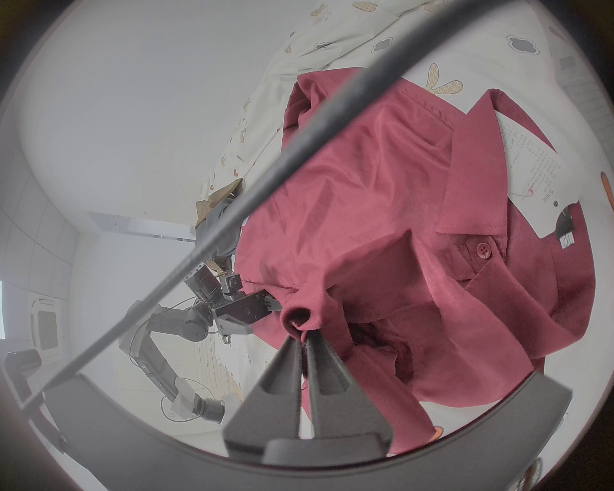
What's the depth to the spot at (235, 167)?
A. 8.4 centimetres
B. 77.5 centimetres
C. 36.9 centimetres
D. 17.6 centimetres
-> B. 77.5 centimetres
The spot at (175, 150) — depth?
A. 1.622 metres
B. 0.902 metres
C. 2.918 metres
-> B. 0.902 metres
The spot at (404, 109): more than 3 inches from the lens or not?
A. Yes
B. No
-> A. Yes
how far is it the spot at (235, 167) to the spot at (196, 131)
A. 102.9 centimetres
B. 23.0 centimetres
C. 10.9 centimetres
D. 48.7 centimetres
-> D. 48.7 centimetres
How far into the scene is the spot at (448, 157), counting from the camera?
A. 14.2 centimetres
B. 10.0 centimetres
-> B. 10.0 centimetres
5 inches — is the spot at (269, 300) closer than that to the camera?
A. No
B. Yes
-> A. No
